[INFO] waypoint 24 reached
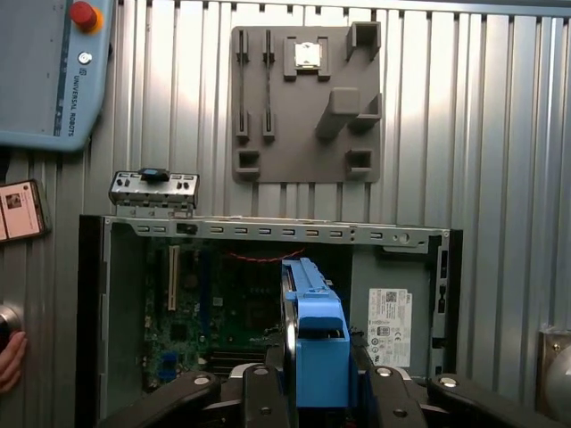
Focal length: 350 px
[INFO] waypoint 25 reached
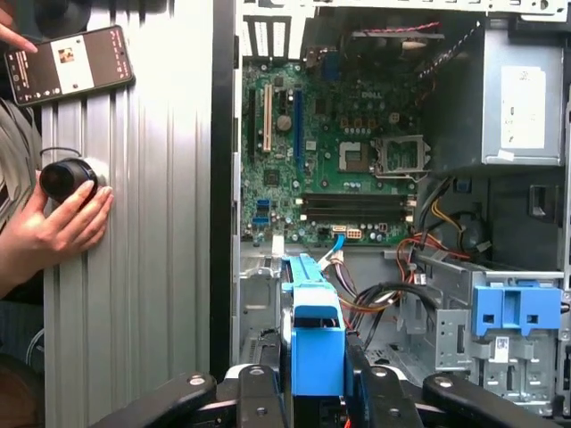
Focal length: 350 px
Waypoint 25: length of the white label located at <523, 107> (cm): 8
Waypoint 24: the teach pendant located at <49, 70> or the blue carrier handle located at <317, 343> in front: blue carrier handle
